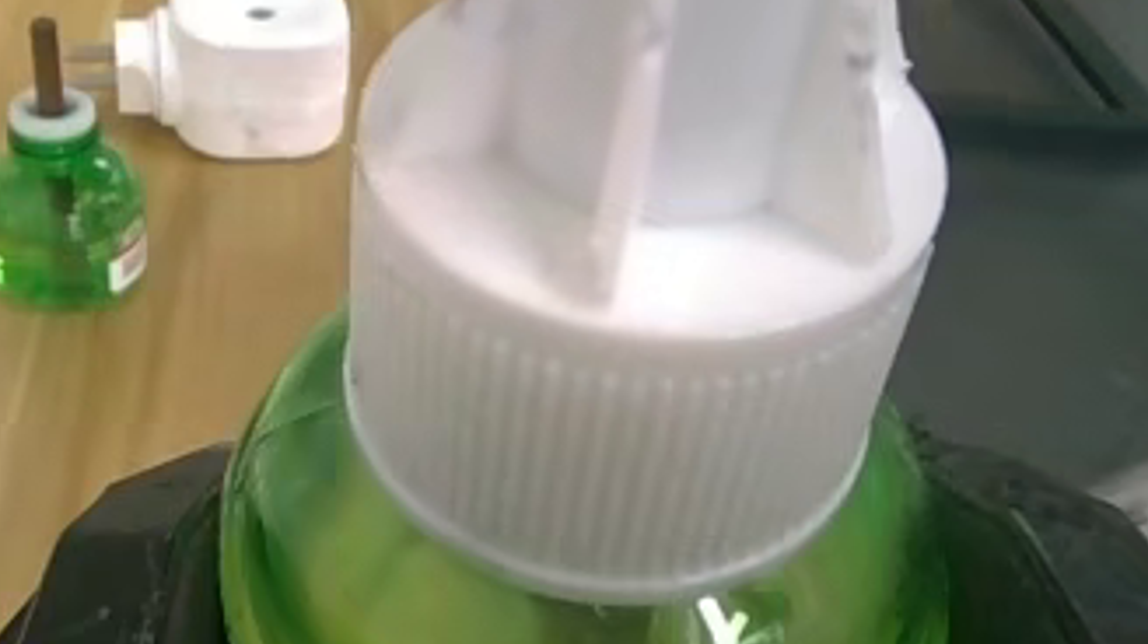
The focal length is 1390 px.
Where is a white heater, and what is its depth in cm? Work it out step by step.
Position in the image: (236, 61)
Endpoints: (113, 61), (348, 61)
Size in the image = 348 - 113 = 235 px
Actual size ≈ 7.2 cm
Distance = focal length · actual size / size in the image = 1390 · 7.2 / 235 = 42.6 cm
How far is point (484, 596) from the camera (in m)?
0.07
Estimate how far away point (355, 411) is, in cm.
6.9
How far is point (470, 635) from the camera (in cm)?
6.7
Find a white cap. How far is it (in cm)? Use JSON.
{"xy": [628, 407], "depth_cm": 5.8}
